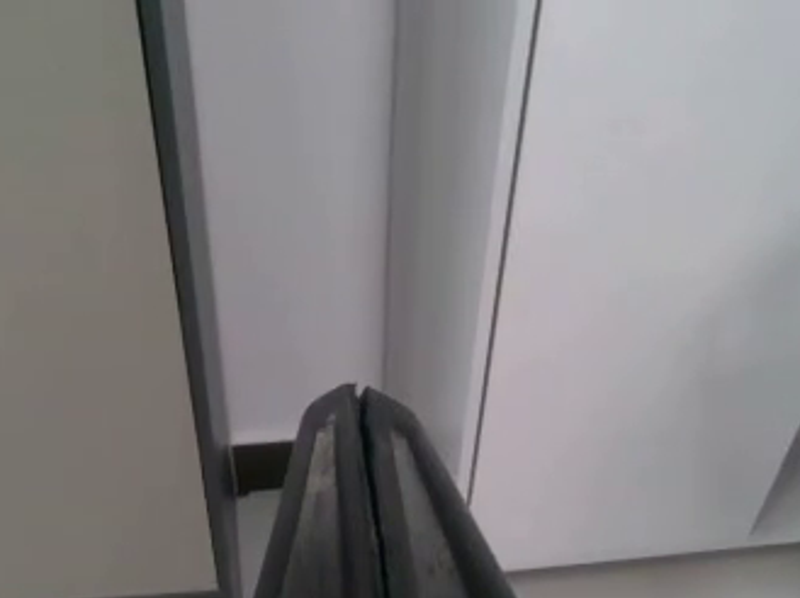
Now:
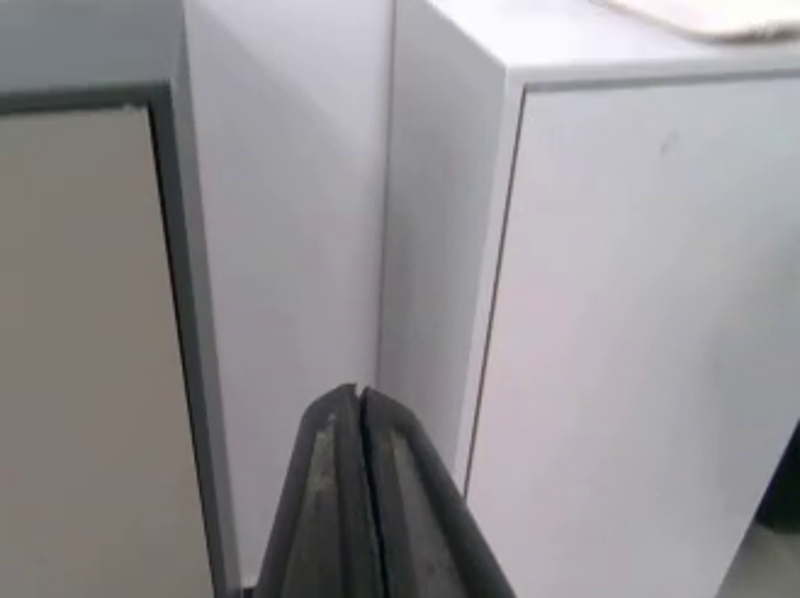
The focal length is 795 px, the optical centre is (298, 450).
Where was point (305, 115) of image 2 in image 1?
out of view
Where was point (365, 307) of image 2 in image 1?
[378, 54]
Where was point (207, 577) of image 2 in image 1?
[175, 307]
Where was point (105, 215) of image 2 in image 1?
out of view
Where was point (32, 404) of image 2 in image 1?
out of view
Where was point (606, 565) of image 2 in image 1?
[692, 310]
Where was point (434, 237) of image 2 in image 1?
out of view
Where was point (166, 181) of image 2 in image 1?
out of view
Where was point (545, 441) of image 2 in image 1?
[627, 84]
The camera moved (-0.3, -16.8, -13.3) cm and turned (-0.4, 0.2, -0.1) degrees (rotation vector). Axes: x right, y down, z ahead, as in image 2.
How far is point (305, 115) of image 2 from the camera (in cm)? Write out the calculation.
In image 1: out of view, so can't triangulate
Estimated depth ≈ 60.6 cm
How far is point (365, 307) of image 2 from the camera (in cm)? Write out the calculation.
In image 1: (378, 54)
Lens distortion: small
Without the rotation = (378, 54) rotated by (0.4, -0.2, 0.1) degrees = (376, 47)
Shift in y = 47 - 307 = -260 px
Pixels from centre = 47 - 450 = -403 px
Depth = (focal length * move down - pixels from centre * move ahead) / shift = (795 * (-16.8) - (-403) * (-13.3)) / (-260) = (-13356 - 5359.9) / (-260) = -18715.9 / (-260) = 72.0 cm
